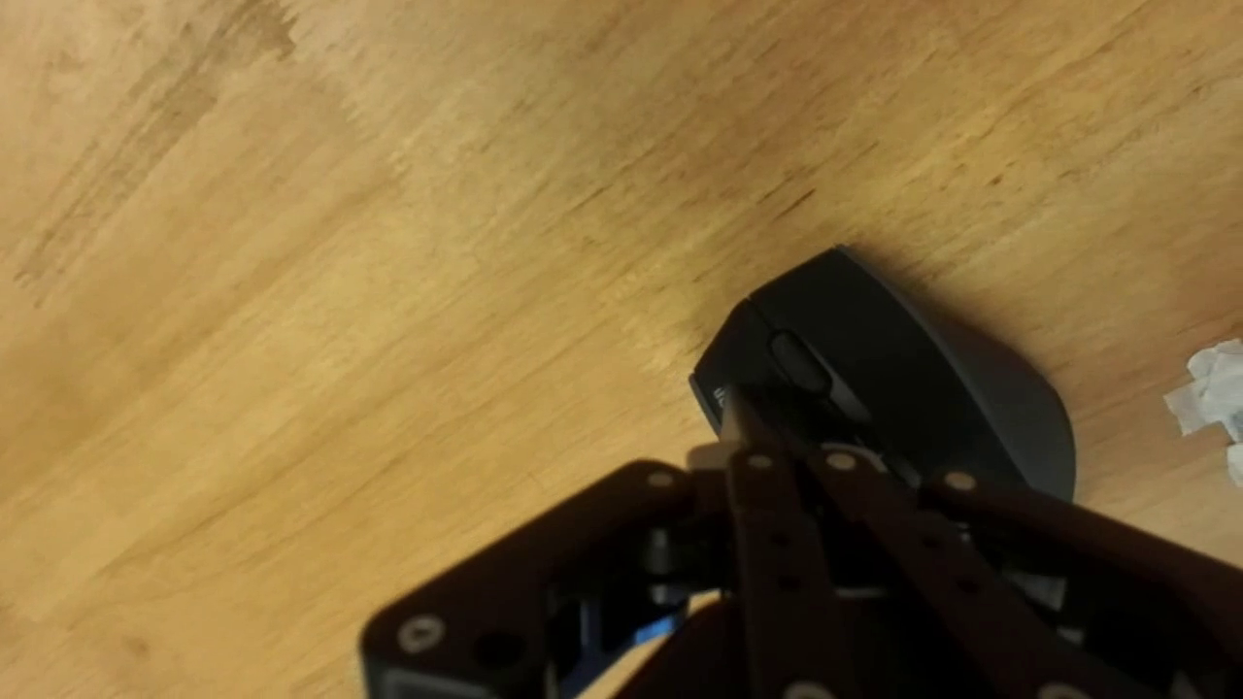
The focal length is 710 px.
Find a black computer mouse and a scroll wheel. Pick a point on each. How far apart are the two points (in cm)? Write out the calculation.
Black computer mouse: at (898, 373), depth ≈ 16.3 cm
Scroll wheel: at (801, 361), depth ≈ 16.9 cm
Offset in the image plane ≈ 2.1 cm
Depth offset = 16.9 - 16.3 = 0.6 cm
Total distance = √(offset in the image plane² + depth offset²) = √(2.1² + 0.6²) = 2.2 cm
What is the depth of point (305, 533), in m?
0.24
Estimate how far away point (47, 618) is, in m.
0.28
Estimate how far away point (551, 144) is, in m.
0.19
